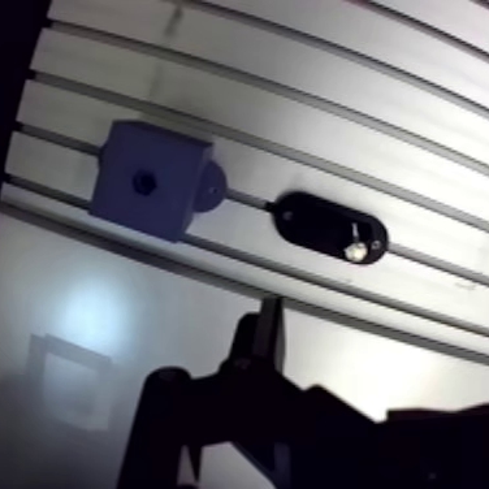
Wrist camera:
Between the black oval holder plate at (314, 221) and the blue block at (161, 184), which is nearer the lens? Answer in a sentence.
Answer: Of the blue block at (161, 184) and the black oval holder plate at (314, 221), the shallower in depth is the blue block.
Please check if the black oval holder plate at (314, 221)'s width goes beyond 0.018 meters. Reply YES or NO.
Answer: YES
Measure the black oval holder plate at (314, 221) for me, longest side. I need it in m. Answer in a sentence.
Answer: From one end to the other, the black oval holder plate at (314, 221) is roughly 0.11 meters.
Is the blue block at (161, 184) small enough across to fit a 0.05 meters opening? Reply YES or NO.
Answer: NO
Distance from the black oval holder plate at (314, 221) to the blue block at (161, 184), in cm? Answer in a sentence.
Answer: The distance separating the blue block at (161, 184) and the black oval holder plate at (314, 221) is roughly 14 centimeters.
